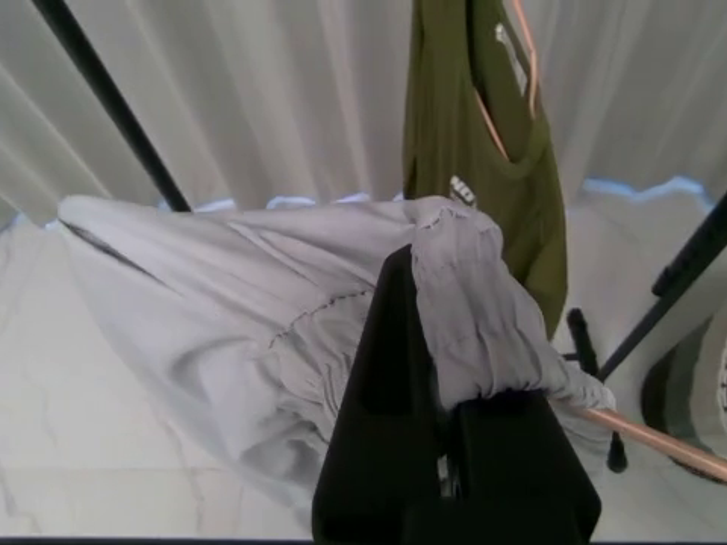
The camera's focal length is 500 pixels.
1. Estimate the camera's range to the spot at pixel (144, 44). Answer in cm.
Maybe 113.2 cm.
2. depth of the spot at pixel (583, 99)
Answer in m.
Somewhere near 1.210 m.
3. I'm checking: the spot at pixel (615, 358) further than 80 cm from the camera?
yes
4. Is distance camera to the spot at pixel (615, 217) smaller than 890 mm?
no
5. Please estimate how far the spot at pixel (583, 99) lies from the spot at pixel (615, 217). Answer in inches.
About 18.4 in apart.
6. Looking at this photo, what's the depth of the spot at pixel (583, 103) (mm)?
1218 mm from the camera.
